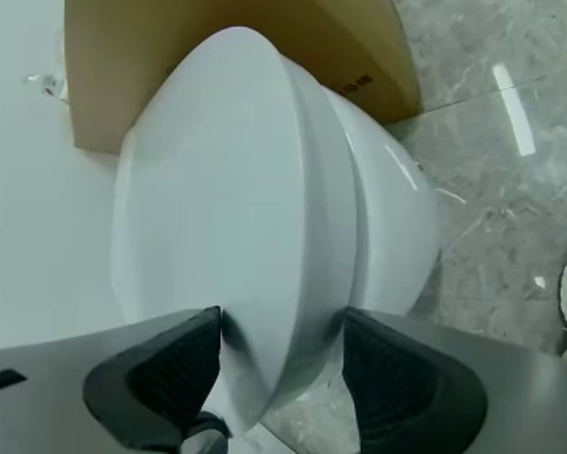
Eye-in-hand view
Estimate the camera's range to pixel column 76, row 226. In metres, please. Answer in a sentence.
Pixel column 76, row 226 is at a depth of 0.62 m.
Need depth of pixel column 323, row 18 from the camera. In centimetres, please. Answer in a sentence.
Looking through the camera, pixel column 323, row 18 is about 24 cm away.
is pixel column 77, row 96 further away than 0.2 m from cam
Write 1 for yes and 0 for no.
1
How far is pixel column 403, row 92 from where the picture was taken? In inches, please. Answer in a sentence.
The estimated depth of pixel column 403, row 92 from the camera is 16 in.
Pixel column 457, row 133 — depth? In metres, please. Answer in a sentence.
In camera coordinates, pixel column 457, row 133 has a depth of 0.40 m.
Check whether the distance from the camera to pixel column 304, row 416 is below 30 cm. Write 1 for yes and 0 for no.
0
